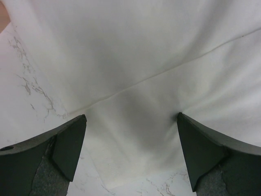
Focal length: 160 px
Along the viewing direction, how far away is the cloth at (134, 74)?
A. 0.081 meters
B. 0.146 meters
B
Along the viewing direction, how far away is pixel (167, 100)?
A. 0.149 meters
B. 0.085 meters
A
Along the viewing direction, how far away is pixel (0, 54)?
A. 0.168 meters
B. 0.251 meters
A
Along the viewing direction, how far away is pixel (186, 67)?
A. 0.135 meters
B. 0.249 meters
A
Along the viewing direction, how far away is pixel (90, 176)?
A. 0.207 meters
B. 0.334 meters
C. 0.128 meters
A
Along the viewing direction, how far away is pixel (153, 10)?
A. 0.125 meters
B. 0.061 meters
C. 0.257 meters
A
